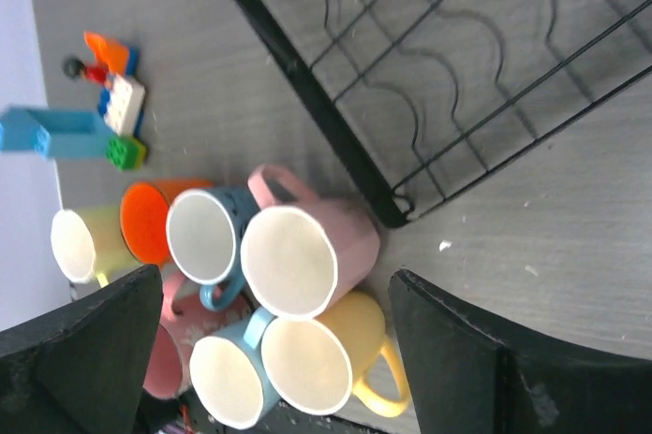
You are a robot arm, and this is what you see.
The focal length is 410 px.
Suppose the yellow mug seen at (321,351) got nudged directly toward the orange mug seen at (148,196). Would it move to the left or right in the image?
left
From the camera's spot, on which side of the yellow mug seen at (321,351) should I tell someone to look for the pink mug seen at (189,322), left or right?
left
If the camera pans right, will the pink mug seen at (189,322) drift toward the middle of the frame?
no
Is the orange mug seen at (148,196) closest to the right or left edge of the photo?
left
